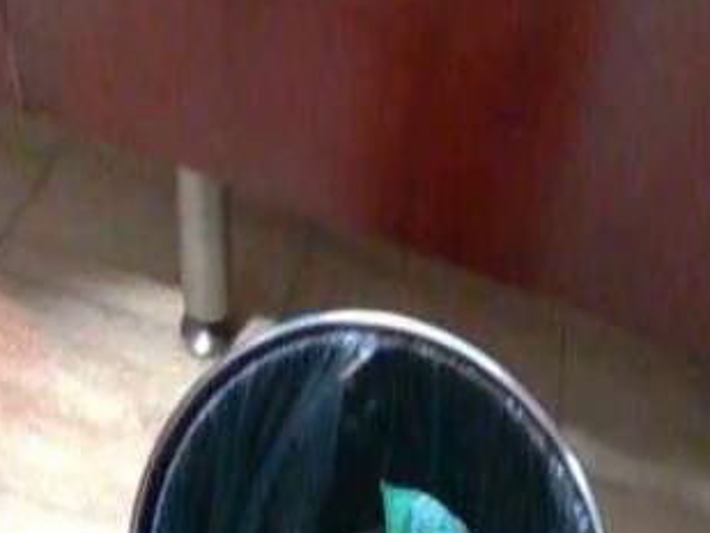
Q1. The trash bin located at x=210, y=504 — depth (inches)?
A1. Approx. 16.6 in.

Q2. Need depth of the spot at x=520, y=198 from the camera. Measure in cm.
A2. Approx. 54.8 cm.

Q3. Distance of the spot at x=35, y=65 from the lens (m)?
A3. Approx. 0.598 m.

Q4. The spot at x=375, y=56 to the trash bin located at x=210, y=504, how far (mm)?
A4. Approx. 250 mm.

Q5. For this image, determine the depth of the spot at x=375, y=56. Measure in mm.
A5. Approx. 525 mm.

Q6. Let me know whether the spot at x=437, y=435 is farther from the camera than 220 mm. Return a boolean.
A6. True

